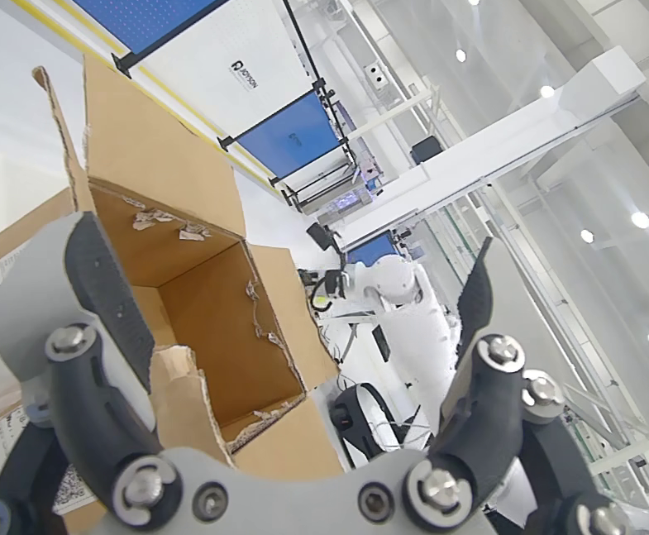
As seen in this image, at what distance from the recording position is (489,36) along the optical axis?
19.887ft

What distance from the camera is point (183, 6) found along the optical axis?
6.891ft

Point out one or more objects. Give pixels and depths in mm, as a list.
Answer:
- box [195, 317]: 568 mm

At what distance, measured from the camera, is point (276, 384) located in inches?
21.40

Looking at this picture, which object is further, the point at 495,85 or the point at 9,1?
the point at 495,85

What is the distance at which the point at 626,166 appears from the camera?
5.73 meters

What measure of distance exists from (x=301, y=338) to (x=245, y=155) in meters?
3.72

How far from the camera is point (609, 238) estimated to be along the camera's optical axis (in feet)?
21.37

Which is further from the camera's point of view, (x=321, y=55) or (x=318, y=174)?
(x=321, y=55)

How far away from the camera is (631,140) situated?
5.59m

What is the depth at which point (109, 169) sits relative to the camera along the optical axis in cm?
31.2

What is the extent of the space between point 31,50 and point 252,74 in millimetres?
1709

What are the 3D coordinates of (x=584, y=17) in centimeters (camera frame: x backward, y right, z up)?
(-487.9, 338.5, 322.7)

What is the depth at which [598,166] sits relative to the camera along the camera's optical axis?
20.004 ft

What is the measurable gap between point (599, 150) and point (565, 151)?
0.55 m

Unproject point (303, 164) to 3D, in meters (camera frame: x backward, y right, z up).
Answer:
(-4.681, -0.240, 1.248)

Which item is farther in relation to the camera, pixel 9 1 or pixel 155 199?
pixel 9 1

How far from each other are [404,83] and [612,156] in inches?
135.69
